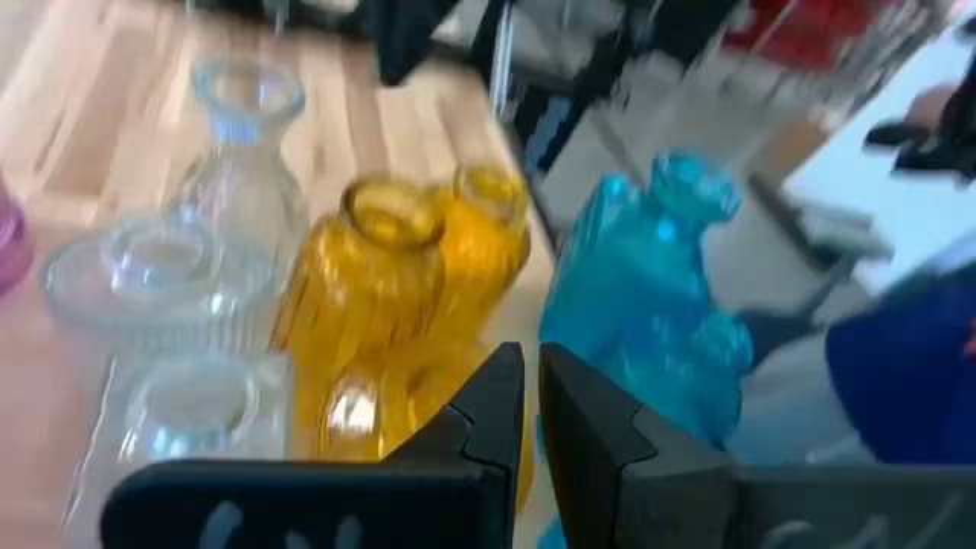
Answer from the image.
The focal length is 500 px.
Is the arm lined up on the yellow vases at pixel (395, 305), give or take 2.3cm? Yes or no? no
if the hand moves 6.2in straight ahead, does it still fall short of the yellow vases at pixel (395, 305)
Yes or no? no
